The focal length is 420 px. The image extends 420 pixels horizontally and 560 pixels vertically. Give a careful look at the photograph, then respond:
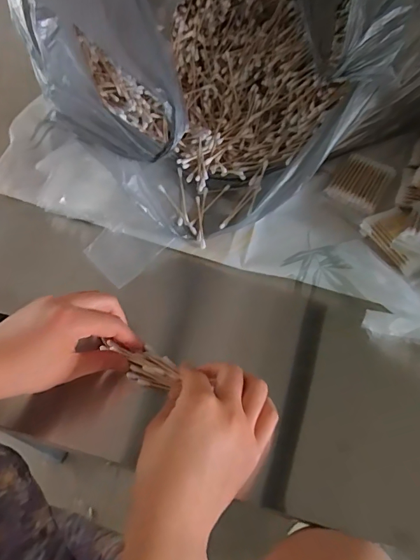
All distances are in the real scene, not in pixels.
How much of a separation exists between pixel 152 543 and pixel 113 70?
480 millimetres

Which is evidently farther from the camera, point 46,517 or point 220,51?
point 220,51

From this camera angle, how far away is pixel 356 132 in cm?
47.1

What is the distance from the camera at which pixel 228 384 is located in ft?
1.026

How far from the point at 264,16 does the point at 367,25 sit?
22.6 cm

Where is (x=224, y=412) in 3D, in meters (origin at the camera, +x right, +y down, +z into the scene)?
(0.010, 0.091, 0.290)

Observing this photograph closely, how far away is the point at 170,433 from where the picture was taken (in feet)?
0.927

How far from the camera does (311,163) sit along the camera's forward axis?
42.4 cm

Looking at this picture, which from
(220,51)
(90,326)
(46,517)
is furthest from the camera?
(220,51)

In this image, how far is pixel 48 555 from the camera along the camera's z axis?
1.180 ft

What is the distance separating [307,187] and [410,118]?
16.3 centimetres

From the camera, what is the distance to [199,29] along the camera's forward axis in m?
0.499

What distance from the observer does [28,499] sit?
39.4cm

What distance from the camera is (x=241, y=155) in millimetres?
492

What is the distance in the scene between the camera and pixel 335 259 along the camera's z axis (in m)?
0.414

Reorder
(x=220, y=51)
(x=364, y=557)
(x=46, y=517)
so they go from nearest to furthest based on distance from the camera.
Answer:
1. (x=364, y=557)
2. (x=46, y=517)
3. (x=220, y=51)

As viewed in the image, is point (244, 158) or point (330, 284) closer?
point (330, 284)

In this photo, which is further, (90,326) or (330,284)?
(330,284)

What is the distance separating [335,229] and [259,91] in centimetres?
20.1

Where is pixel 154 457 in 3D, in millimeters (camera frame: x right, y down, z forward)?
(-37, 118, 280)

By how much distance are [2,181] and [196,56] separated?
0.928 feet

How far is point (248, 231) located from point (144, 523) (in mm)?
287

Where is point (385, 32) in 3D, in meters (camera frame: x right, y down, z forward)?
(0.154, -0.216, 0.368)
